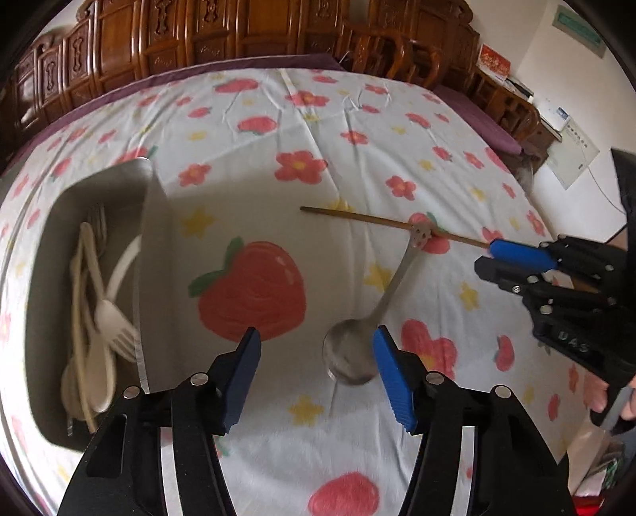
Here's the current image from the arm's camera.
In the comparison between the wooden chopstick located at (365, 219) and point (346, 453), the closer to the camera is point (346, 453).
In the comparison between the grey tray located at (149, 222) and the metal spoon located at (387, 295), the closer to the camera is the grey tray.
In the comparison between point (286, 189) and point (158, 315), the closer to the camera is point (158, 315).
